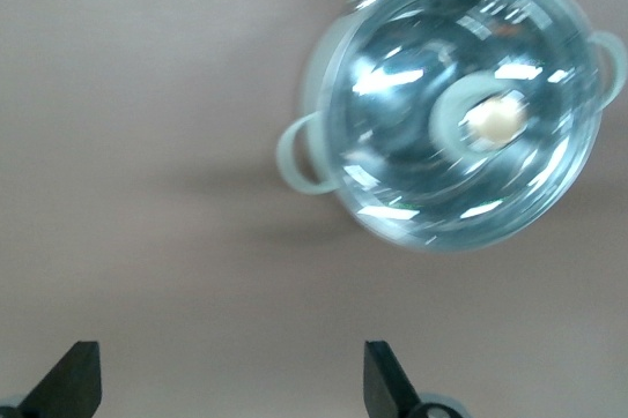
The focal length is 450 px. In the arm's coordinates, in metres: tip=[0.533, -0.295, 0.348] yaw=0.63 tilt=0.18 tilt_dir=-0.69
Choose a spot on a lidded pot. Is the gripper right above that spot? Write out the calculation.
Lidded pot: at (460, 107)
Where the gripper would land: (237, 155)
Offset right in the image ≈ 0.166 m
Offset up in the image ≈ 0.067 m
Image right, in the arm's axes = (cos(yaw), sin(yaw)) = (cos(0.63), sin(0.63)) = (0.808, 0.589)
Image up, in the arm's axes = (-sin(yaw), cos(yaw)) = (-0.589, 0.808)
Move = offset right * image right + offset up * image up = 0.166 * (0.808, 0.589) + 0.067 * (-0.589, 0.808) = (0.095, 0.152) m
Target = tip + move = (0.533, -0.295) + (0.095, 0.152) = (0.628, -0.143) m
Distance to move = sqrt(0.095^2 + 0.152^2) = 0.179 m
Lined up (within 0.02 m)? 0.179 >= 0.02, so no
